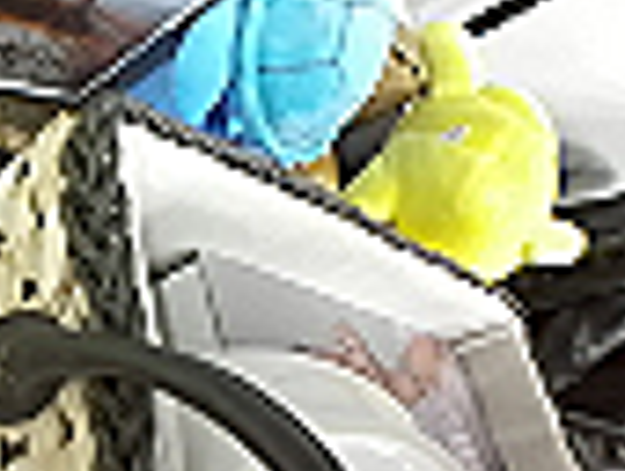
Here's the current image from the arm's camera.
From where the picture was taken, the blue toy at x=290, y=40 is about 17.0 in away.
The estimated depth of the point at x=430, y=84 from the camera is 26.8 in.
The distance of the blue toy at x=290, y=40 from the point at x=466, y=415 is about 10.2 in.
The z-distance from the camera to the point at x=466, y=415 is 16.5 in.
In camera coordinates, the point at x=621, y=349 has a depth of 43.4 in.
The estimated depth of the point at x=503, y=342 from the camera is 17.3 in.
The distance between the camera and the point at x=591, y=187 comes out to 55.4 in.
